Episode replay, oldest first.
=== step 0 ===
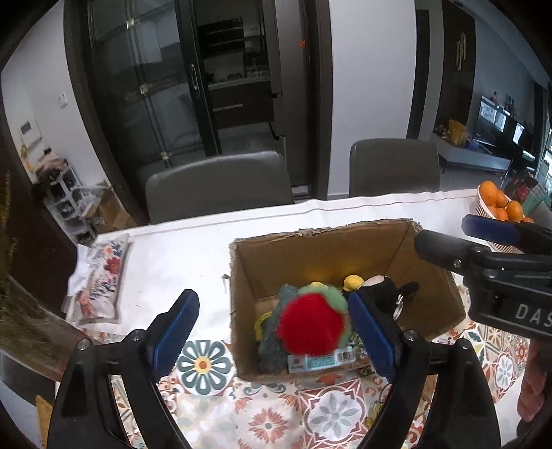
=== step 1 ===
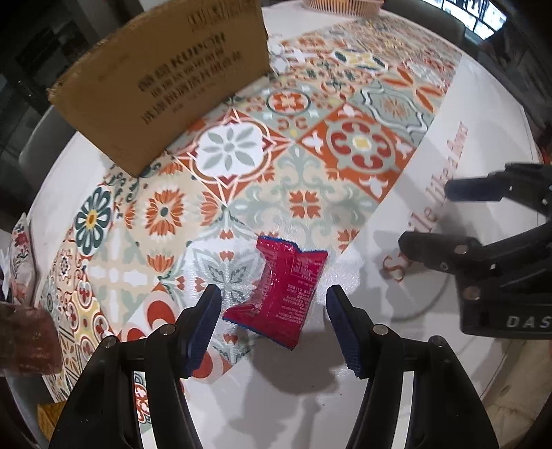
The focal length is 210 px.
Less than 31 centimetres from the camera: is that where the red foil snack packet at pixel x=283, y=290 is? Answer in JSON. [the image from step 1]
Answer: {"estimate": true}
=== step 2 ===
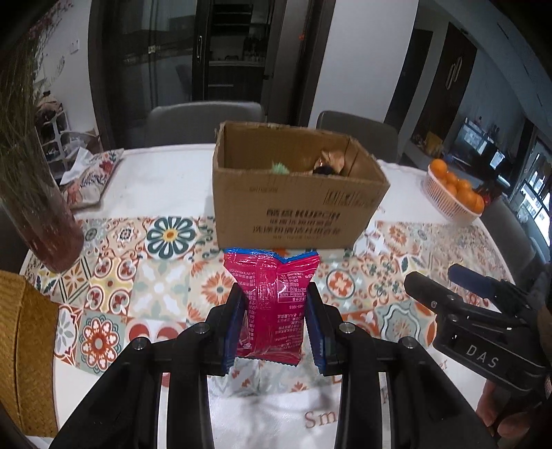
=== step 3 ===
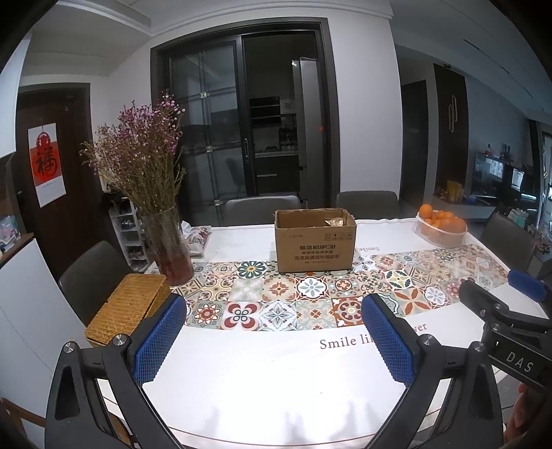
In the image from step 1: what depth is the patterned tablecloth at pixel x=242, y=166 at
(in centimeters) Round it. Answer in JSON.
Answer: {"estimate_cm": 19}
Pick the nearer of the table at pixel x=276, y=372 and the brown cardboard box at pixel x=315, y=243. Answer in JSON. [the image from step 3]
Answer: {"estimate": "table"}
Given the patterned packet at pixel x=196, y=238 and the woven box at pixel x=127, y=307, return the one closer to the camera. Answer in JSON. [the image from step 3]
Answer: {"estimate": "woven box"}
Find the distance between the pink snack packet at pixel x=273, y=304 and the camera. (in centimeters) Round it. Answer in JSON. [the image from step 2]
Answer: {"estimate_cm": 10}
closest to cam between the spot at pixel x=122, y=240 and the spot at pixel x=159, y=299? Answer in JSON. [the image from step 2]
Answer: {"estimate": "spot at pixel x=159, y=299"}
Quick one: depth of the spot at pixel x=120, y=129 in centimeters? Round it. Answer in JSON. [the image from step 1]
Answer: {"estimate_cm": 15}
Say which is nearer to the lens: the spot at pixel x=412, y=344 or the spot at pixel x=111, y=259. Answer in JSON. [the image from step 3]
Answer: {"estimate": "spot at pixel x=412, y=344"}
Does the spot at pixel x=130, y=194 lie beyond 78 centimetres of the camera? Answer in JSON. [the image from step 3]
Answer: {"estimate": false}
